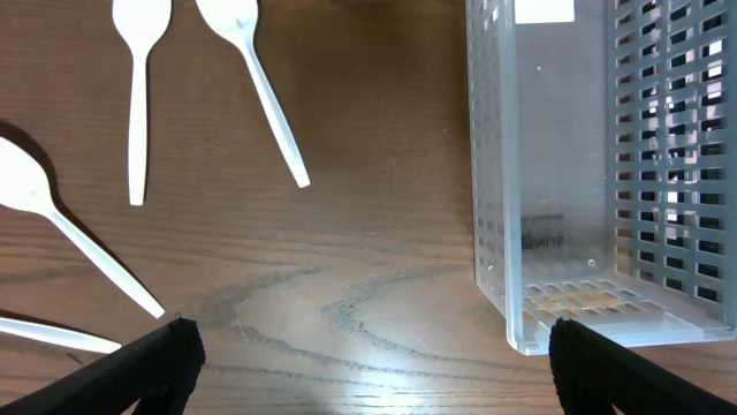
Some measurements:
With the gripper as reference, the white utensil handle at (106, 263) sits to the left.
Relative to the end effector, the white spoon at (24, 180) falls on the left.
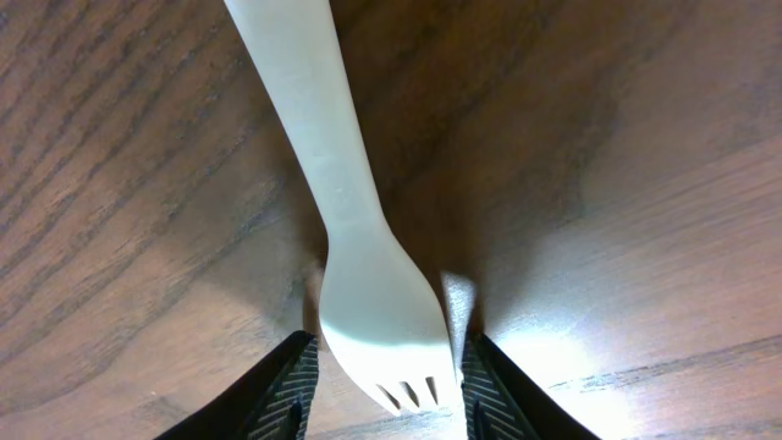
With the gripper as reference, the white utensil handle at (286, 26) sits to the left.
